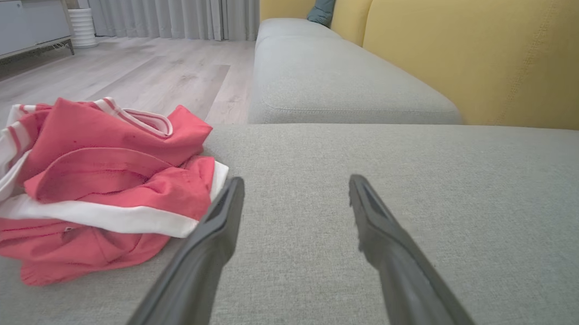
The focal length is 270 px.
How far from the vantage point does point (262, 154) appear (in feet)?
1.189

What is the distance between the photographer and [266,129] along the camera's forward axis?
451 mm

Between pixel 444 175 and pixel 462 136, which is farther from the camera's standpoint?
pixel 462 136

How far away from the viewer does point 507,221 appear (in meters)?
0.261

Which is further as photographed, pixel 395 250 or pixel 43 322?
pixel 43 322

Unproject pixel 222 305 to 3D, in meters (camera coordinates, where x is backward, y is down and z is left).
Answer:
(-0.192, 0.104, 0.048)

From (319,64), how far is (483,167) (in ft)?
2.110

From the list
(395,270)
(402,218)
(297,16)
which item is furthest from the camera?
(297,16)

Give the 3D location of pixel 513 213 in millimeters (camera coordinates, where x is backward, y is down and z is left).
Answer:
(-270, 54, -237)

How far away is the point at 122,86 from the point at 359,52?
1500 millimetres

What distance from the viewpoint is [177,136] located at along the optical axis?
28.6 centimetres

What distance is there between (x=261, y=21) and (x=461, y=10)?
7.560 ft

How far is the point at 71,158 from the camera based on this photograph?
0.193m

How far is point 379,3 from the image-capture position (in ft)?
4.365

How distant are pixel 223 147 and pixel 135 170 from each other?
0.532 feet

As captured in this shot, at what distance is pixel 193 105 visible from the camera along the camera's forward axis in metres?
1.489

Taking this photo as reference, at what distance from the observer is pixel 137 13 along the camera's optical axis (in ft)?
10.658

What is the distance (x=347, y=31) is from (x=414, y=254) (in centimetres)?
199.1

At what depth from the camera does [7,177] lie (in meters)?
0.188

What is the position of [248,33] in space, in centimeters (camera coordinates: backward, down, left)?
(-346.4, -169.6, 53.1)

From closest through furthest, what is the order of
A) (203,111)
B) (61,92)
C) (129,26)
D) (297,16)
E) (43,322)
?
(43,322), (203,111), (61,92), (297,16), (129,26)

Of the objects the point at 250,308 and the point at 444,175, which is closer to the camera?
the point at 250,308

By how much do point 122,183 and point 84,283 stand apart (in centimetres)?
8.2
